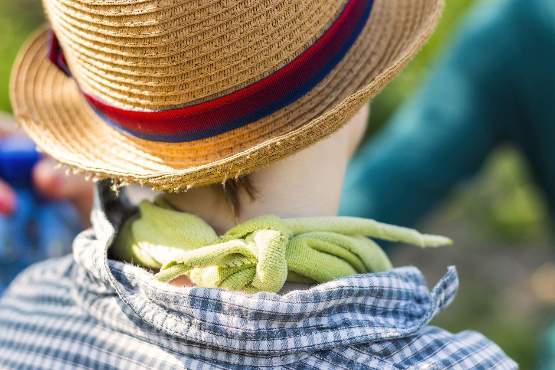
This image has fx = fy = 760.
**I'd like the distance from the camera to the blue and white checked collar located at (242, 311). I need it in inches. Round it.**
15 inches.

